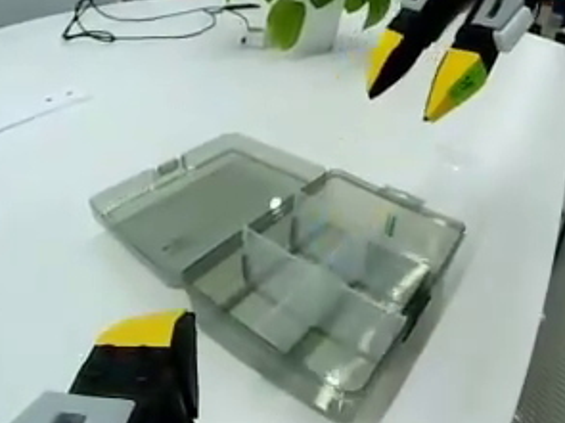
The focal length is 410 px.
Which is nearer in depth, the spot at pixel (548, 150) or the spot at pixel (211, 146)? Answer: It's the spot at pixel (211, 146).
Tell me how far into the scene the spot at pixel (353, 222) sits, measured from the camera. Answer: Estimated at 12.8 in.
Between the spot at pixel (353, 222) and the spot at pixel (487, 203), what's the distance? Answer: Just about 5.9 in.
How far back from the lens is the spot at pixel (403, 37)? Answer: 9.5 in.
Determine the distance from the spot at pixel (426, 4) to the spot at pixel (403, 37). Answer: That's roughly 1.2 in.
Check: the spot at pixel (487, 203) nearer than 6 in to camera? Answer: No.
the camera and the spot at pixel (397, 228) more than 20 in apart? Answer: No.
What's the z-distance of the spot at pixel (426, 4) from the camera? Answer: Looks like 9.4 in.
